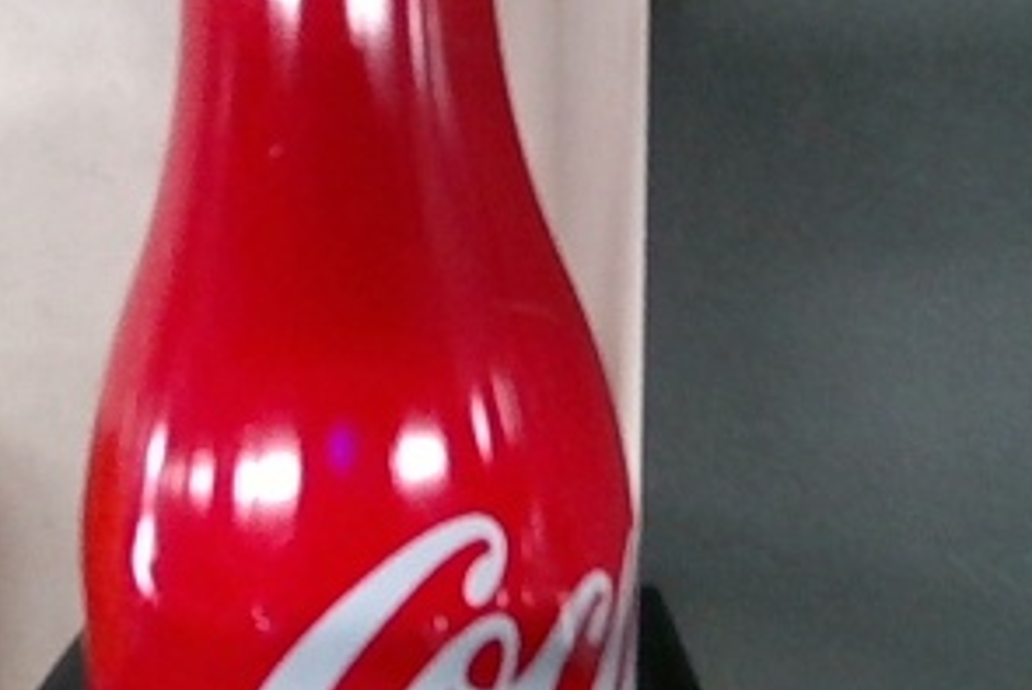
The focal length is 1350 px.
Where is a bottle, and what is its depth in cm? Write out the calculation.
Position in the image: (355, 534)
Edge pixels: (124, 320), (582, 320)
Size in pixels = 582 - 124 = 458 px
Physical size: about 3.9 cm
Depth = focal length * physical size / size in pixels = 1350 * 3.9 / 458 = 11.5 cm
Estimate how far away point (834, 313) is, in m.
0.180
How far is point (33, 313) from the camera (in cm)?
17.6
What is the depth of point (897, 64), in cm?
17.5
